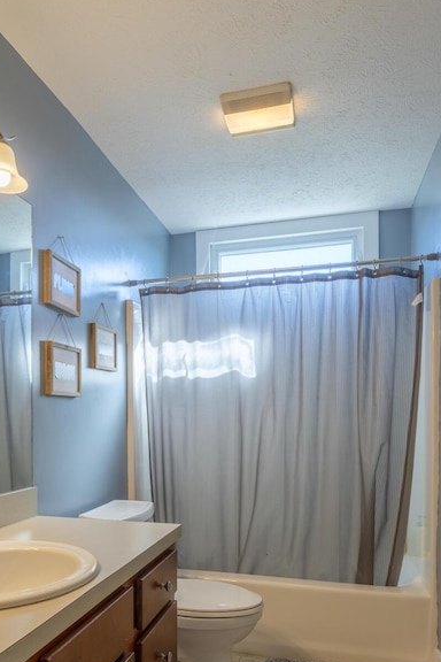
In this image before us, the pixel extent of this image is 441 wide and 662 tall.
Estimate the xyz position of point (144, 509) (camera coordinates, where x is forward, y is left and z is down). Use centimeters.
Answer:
(207, 33, 78)

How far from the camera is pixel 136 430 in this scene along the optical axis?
2.63 metres

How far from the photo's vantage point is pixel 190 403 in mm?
2612

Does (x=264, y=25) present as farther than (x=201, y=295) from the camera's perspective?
No

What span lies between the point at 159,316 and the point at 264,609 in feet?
5.14

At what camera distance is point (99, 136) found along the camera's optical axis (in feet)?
7.60

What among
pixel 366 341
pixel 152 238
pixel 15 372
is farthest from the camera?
pixel 152 238

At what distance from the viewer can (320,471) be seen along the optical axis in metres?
2.45

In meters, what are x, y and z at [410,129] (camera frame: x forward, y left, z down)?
(2.42, -0.79, -0.82)

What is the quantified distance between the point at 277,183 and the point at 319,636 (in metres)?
2.25

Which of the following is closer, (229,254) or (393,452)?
(393,452)

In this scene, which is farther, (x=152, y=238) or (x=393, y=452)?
(x=152, y=238)

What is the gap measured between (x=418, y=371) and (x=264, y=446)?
795 millimetres

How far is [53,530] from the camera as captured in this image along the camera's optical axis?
133 cm

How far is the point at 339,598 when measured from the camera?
216cm

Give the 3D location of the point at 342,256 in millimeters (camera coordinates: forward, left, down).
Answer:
(3359, -744, -428)

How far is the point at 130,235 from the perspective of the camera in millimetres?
2768

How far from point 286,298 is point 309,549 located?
1256mm

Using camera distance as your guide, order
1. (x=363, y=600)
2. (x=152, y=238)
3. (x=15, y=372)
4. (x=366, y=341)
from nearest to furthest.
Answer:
(x=15, y=372) → (x=363, y=600) → (x=366, y=341) → (x=152, y=238)

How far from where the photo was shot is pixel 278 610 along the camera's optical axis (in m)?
2.21

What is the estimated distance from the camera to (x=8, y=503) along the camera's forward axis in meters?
1.44

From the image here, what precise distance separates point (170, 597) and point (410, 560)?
1.63m

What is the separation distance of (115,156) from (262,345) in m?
1.14
